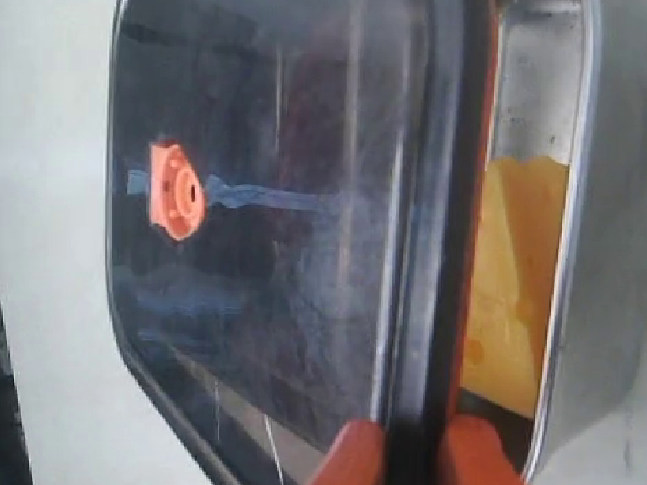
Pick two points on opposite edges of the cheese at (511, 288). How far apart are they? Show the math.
Actual size ~ 6.5 cm
Edges: (496, 403), (528, 161)
Size in the image = sqrt((528 - 496)**2 + (403 - 161)**2) = 244 px
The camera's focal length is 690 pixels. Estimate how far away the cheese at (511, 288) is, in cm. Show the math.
Depth = focal length * actual size / size in the image = 690 * 6.5 / 244 = 18.4 cm
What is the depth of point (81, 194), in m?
0.529
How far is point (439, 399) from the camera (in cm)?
11.3
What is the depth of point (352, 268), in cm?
14.1
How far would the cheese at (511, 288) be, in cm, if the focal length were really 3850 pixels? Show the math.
Depth = focal length * actual size / size in the image = 3850 * 6.5 / 244 = 102.6 cm
